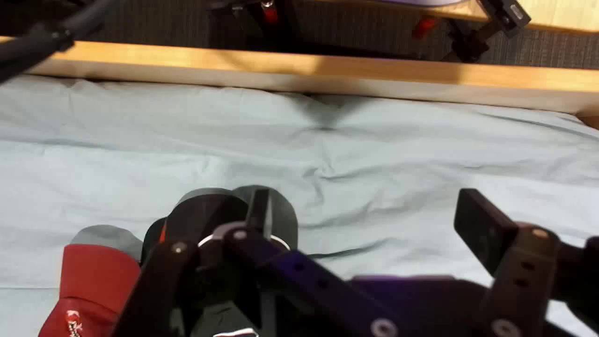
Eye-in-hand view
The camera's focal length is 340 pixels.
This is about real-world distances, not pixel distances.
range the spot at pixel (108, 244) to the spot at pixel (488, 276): 55.8 cm.
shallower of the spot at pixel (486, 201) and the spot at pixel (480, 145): The spot at pixel (486, 201).
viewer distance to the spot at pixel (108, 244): 52.2 cm.
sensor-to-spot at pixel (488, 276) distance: 48.0 cm.
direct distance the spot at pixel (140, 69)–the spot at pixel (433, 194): 41.2 cm.
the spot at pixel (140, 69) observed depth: 41.8 cm.
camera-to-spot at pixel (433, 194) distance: 47.3 cm.
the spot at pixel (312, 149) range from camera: 47.1 cm.
